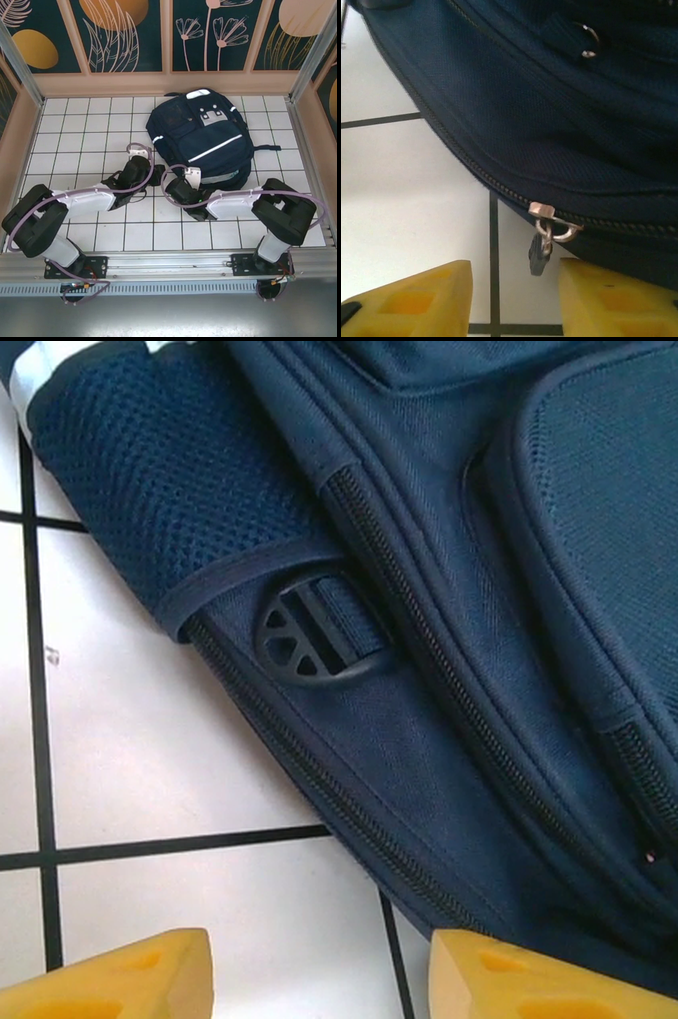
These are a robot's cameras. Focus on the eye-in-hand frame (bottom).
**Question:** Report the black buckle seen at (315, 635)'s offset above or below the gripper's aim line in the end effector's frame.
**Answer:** Up by 0.8 inches

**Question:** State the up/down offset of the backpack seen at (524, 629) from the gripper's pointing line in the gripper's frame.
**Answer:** Up by 1.0 inches

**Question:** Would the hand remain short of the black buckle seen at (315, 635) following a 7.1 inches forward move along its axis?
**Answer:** No

